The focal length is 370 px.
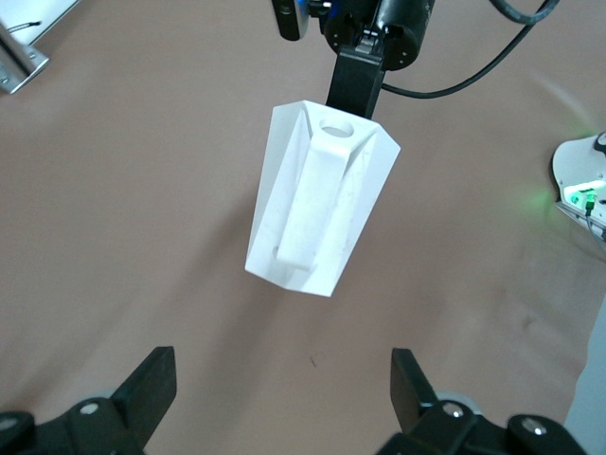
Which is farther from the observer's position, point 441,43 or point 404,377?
point 441,43

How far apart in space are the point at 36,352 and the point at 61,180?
0.26m

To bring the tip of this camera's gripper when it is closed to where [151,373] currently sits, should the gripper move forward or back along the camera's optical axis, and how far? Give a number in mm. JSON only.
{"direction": "back", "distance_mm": 37}

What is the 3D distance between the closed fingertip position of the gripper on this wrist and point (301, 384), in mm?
491

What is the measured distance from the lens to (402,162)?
0.73m

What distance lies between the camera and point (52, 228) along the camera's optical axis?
0.56 meters

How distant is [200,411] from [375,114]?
62.2 centimetres

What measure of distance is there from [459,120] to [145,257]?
680 mm

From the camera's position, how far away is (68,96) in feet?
1.96

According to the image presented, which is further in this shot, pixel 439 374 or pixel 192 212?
pixel 439 374

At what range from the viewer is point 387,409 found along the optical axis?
2.113 feet

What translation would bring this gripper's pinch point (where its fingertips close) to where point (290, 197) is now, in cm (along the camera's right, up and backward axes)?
(-0.1, 8.6, -9.2)

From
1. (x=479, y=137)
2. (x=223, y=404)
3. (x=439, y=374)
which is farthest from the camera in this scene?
(x=479, y=137)

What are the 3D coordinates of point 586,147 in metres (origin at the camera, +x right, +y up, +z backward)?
(0.597, 0.179, -0.774)

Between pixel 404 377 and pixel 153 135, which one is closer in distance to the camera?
pixel 404 377

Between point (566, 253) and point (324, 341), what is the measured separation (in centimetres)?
58.1

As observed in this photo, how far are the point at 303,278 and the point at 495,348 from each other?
0.62m

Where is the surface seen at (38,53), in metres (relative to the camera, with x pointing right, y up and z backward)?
(-0.430, 0.286, -0.585)

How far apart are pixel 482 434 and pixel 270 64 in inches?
28.05

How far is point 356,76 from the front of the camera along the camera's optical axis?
30.7cm

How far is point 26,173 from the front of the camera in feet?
1.85

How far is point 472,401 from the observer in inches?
26.81

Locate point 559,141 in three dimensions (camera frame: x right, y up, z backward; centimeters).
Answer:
(58.8, 20.9, -84.5)

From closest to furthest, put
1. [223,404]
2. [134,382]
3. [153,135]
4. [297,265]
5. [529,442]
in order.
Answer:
[529,442], [134,382], [297,265], [223,404], [153,135]

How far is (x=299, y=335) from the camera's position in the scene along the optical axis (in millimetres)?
628

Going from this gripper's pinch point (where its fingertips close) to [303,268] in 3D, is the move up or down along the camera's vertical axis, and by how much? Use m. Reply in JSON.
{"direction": "up", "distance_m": 0.036}

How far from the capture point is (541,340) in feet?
2.44
